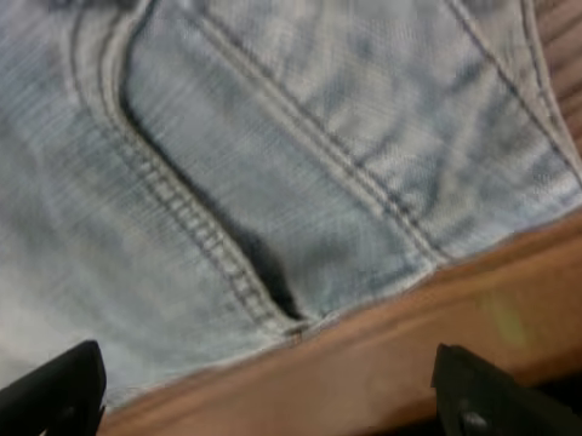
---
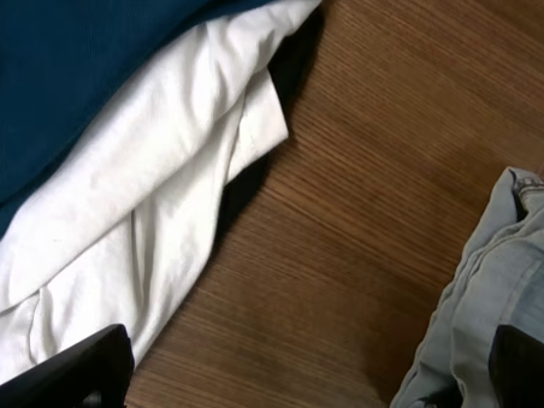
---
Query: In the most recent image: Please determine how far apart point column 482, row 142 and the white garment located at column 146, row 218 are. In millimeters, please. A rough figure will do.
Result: 171
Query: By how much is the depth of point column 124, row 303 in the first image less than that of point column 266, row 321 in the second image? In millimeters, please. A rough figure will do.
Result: 42
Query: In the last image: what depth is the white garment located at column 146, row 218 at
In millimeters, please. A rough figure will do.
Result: 177
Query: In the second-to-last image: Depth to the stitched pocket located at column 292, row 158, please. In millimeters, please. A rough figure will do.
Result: 115
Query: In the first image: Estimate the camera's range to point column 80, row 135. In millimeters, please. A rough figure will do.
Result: 110
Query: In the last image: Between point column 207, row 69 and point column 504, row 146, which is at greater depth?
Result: point column 504, row 146
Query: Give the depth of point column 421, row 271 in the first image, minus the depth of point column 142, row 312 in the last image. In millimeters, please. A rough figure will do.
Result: -32
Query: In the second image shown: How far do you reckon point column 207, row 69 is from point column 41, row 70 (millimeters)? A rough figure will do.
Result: 62
